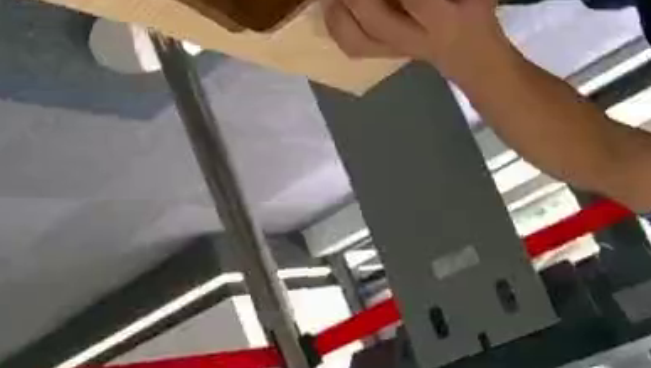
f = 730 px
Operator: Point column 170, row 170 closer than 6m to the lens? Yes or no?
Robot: Yes
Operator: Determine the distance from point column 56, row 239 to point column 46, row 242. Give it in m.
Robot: 0.04
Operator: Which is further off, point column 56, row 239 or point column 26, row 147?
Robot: point column 56, row 239
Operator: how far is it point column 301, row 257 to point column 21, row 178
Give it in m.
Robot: 1.85
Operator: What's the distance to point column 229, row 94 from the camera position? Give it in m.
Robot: 2.11
